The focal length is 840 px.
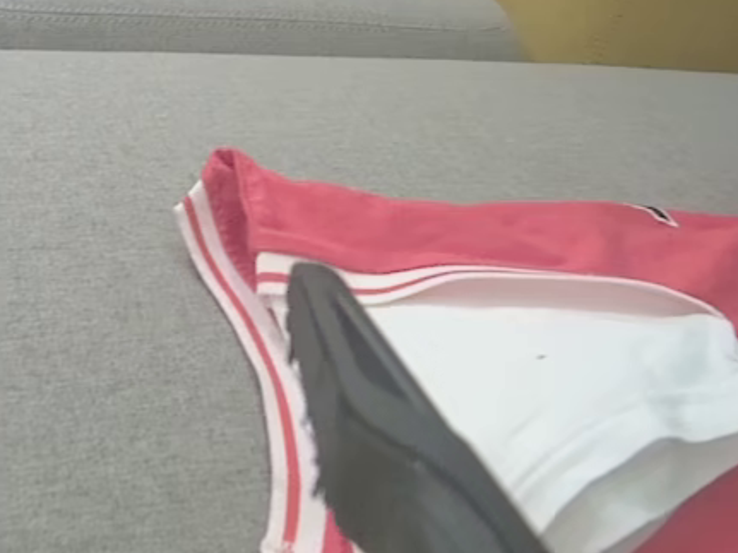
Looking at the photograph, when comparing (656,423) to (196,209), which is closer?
(656,423)

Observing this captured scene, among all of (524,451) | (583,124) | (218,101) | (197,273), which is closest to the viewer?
(524,451)

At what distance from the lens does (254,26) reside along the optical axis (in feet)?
2.12

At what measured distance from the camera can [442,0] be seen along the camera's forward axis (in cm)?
75.6

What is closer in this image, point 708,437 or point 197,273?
point 708,437

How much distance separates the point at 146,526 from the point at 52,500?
0.03m

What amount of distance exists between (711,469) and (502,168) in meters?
0.20

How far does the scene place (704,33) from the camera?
80.4cm

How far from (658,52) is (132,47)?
18.12 inches

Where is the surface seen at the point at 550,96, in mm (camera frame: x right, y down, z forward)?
(101, -105, 525)

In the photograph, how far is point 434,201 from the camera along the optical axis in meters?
0.35

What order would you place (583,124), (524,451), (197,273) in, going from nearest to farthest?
(524,451)
(197,273)
(583,124)

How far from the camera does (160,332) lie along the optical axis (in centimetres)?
26.6

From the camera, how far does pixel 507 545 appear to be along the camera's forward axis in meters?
0.07

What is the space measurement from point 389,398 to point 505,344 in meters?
0.20

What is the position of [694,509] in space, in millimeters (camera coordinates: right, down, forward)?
(85, 63, 264)

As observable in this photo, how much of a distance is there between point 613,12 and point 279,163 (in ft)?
1.68

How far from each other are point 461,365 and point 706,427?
0.06m

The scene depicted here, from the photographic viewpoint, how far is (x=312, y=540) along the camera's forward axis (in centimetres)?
22.3

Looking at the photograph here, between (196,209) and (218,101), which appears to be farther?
(218,101)

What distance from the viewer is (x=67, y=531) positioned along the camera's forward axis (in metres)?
0.21

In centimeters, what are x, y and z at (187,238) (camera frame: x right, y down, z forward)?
(-6.5, -1.4, 30.3)

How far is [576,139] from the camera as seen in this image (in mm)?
471
